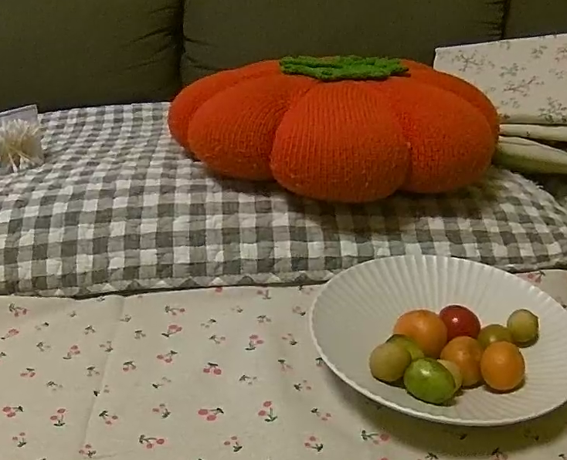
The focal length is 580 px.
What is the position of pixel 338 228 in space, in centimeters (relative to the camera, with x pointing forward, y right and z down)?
(55.3, 5.3, -0.2)

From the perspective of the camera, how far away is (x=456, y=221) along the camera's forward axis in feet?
1.874

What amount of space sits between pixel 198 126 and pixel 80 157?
0.208 meters

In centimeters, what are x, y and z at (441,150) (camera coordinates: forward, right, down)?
(54.0, 15.1, -8.0)

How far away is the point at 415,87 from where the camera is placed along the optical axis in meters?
0.584

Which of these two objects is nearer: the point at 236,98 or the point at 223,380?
the point at 223,380

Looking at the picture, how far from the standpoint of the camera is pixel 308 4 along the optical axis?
975 millimetres

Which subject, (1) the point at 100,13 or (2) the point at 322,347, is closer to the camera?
(2) the point at 322,347

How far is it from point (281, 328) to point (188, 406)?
0.367 ft

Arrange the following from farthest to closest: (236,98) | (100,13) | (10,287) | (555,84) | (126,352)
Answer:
(100,13), (555,84), (236,98), (10,287), (126,352)

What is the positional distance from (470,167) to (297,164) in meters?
0.175

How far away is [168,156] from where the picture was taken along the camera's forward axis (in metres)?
0.670

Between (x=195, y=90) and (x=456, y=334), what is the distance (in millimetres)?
391

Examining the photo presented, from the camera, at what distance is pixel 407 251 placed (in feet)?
1.771

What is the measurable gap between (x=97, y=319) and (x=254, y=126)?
0.229 metres

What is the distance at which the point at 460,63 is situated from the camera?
0.868 metres

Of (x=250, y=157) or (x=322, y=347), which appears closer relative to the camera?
(x=322, y=347)

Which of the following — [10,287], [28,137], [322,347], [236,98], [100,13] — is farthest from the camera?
[100,13]

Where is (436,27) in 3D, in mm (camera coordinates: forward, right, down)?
(962, 269, -371)

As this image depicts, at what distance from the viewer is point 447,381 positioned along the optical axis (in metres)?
0.353

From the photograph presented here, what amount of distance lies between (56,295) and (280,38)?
64.7 centimetres

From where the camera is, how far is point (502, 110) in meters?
0.738

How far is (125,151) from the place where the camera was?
2.309 ft
